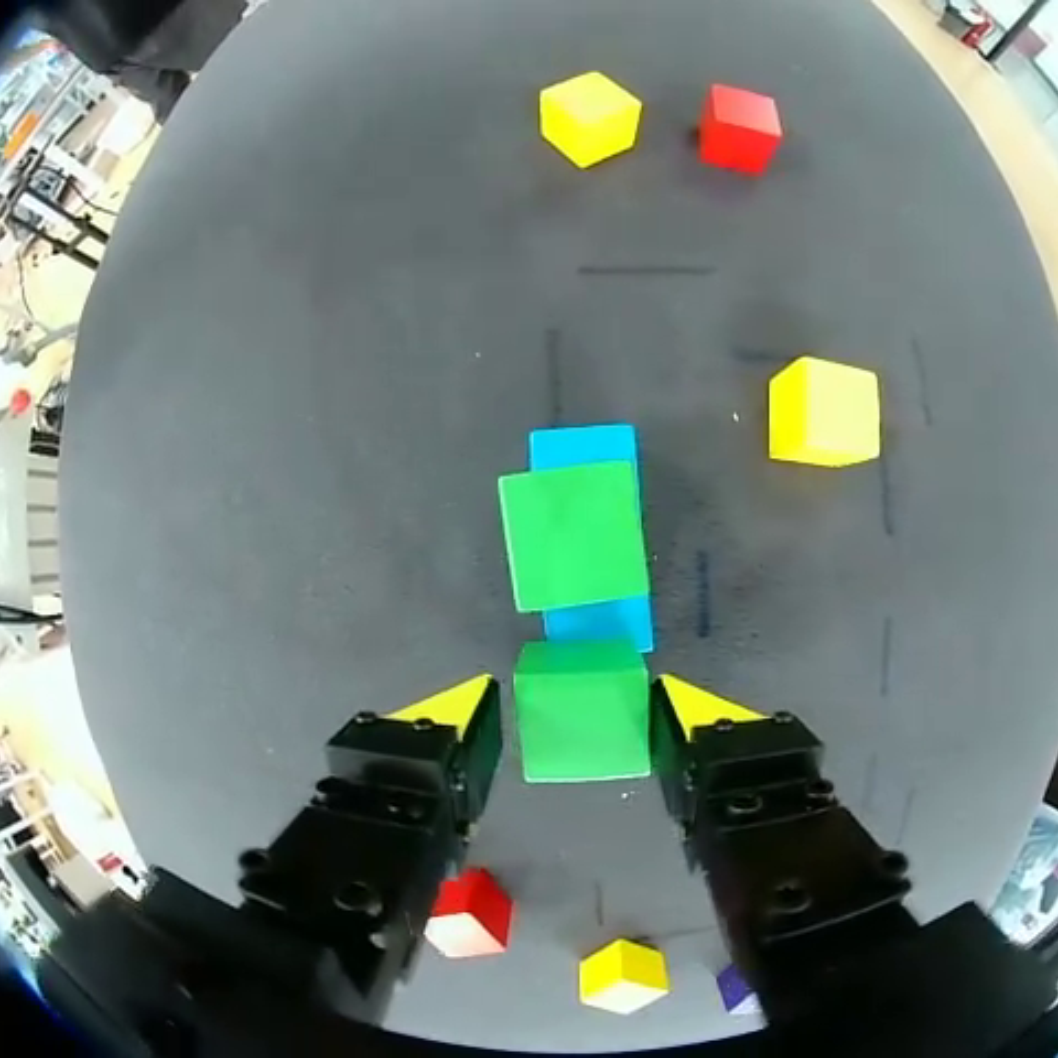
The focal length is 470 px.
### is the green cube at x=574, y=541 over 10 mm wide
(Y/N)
Y

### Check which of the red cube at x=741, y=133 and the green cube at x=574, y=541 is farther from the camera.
the red cube

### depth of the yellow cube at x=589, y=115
131 mm

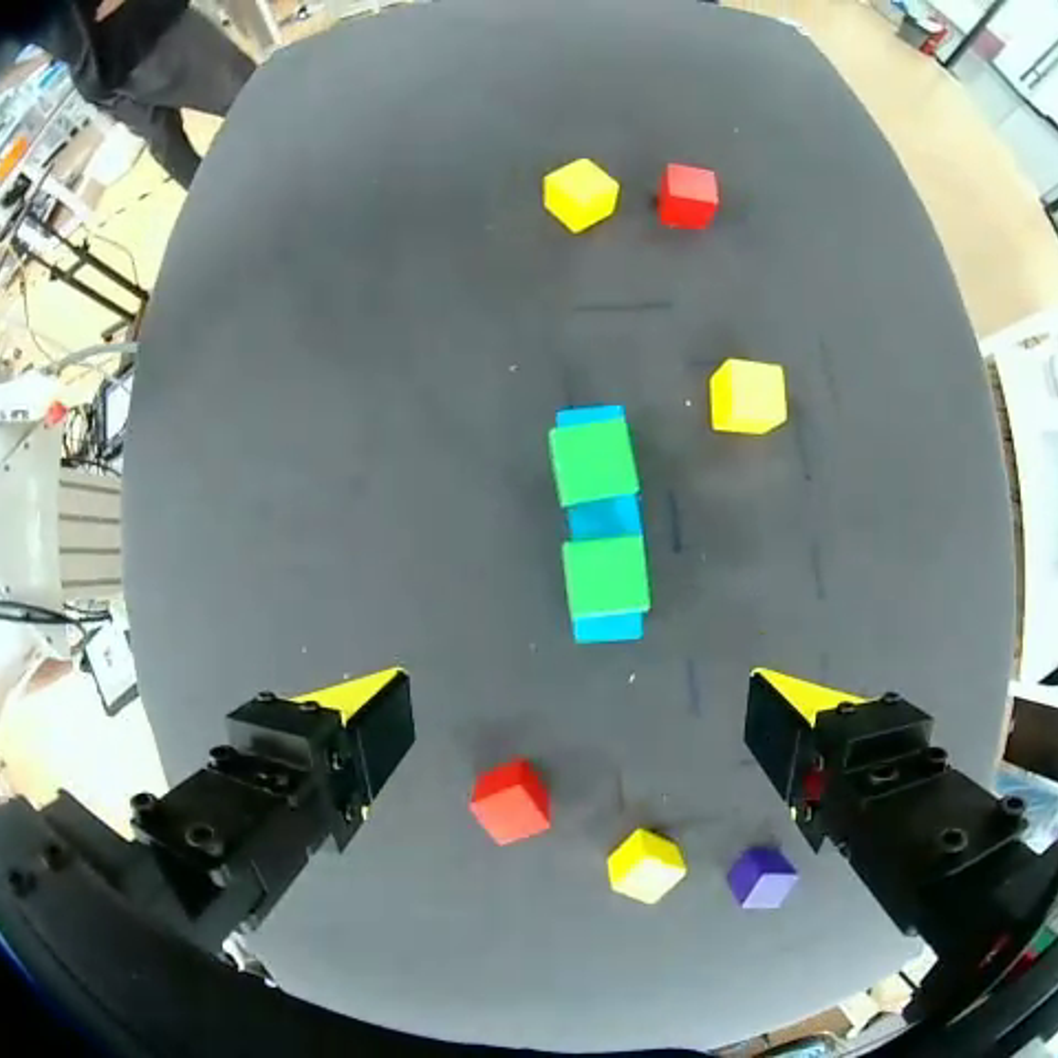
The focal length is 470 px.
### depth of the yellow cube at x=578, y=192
217 mm

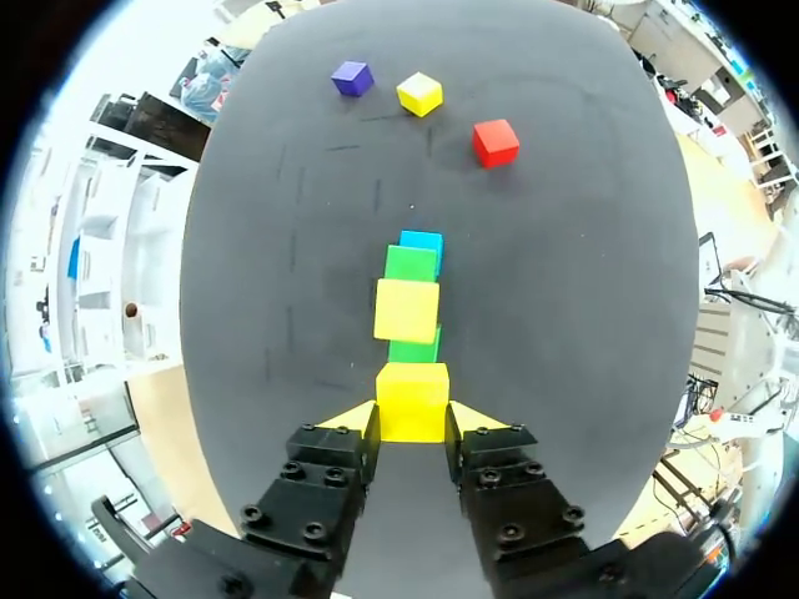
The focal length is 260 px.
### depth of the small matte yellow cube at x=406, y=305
130 mm

